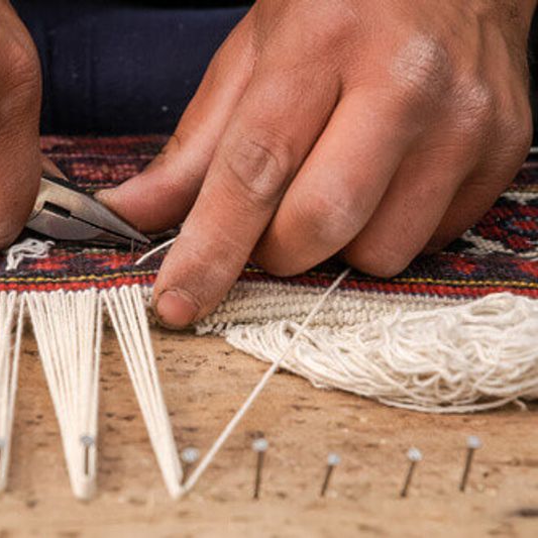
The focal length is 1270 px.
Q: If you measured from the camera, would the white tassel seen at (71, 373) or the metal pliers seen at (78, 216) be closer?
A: the white tassel
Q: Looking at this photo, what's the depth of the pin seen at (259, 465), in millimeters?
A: roughly 317 millimeters
